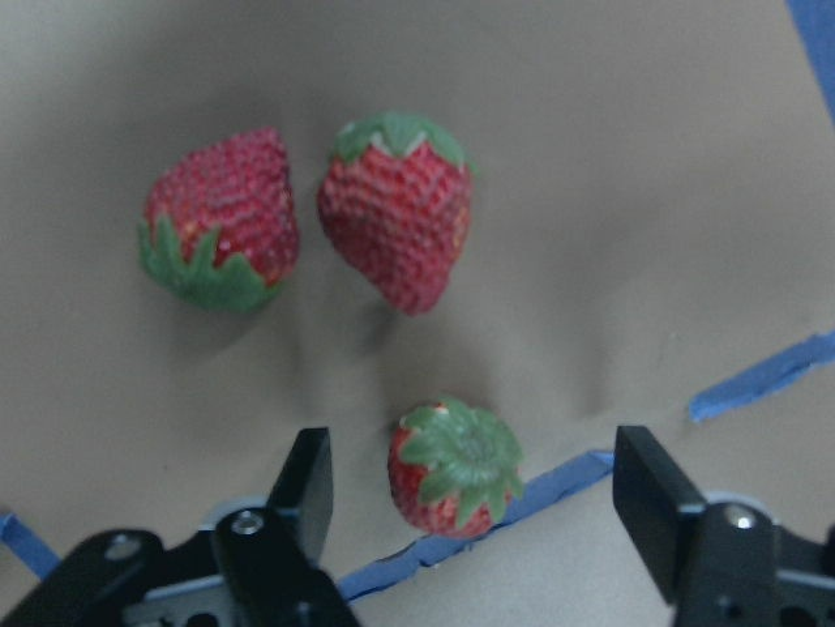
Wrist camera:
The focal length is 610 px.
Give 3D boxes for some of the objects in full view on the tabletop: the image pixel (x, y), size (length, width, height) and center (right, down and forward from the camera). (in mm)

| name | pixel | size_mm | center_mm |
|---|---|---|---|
| red strawberry | [218, 227] | [33, 29, 28] | [-40, -20, 129] |
| red strawberry | [453, 465] | [30, 24, 30] | [9, 33, 145] |

